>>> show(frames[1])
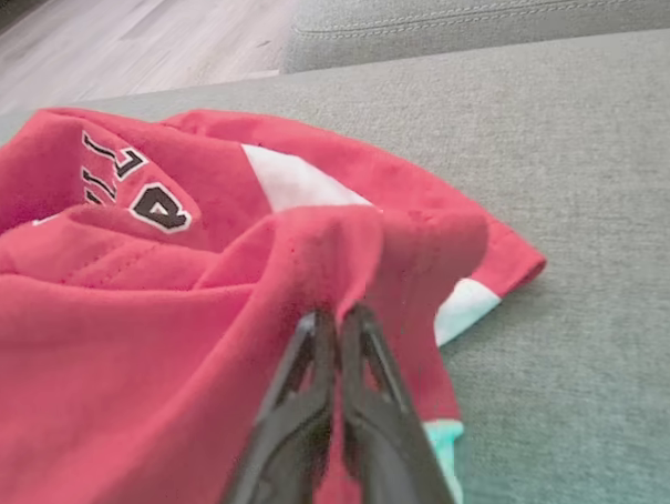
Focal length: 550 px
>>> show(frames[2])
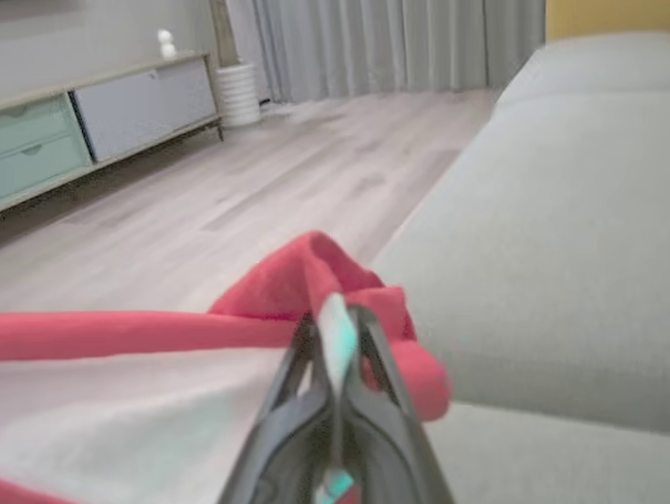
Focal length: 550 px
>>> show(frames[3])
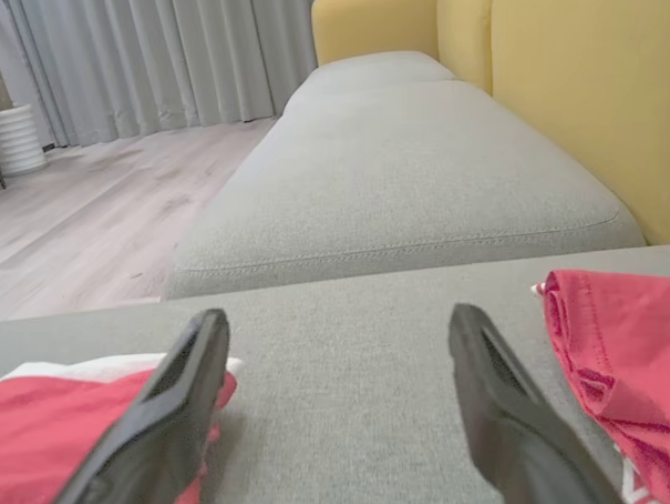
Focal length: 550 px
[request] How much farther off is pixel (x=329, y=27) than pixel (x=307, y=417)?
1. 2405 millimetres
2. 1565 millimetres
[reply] 1
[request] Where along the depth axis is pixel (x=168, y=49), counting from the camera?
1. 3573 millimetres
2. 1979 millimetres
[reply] 1
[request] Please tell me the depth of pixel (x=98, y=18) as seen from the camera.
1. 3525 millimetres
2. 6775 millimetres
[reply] 1
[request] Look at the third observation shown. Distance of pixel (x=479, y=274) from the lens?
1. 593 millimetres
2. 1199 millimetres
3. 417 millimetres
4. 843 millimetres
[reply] 3
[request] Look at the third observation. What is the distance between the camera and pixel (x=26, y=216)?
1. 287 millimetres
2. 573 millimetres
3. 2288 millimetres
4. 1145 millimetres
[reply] 3
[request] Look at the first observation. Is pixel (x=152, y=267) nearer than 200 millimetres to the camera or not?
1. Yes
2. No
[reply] 1
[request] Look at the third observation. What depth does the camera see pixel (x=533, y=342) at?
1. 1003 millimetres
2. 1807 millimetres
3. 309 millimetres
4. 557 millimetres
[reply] 3
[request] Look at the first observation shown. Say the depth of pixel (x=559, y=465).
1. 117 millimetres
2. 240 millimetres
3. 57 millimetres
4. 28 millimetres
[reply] 1
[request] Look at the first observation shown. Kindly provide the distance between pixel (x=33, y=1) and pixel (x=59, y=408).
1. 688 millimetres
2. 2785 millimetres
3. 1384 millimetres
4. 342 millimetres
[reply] 2
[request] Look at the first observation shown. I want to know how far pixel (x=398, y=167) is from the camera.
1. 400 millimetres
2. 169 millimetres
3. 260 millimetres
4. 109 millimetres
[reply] 2
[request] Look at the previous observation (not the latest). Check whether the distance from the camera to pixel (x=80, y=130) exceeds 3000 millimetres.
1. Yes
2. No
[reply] 2
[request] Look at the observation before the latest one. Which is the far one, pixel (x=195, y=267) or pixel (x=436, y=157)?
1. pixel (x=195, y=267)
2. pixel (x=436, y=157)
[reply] 2
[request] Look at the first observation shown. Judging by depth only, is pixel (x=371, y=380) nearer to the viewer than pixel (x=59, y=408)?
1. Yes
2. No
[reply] 1
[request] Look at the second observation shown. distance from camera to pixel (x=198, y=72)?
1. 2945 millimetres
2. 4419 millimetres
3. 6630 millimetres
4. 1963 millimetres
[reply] 1
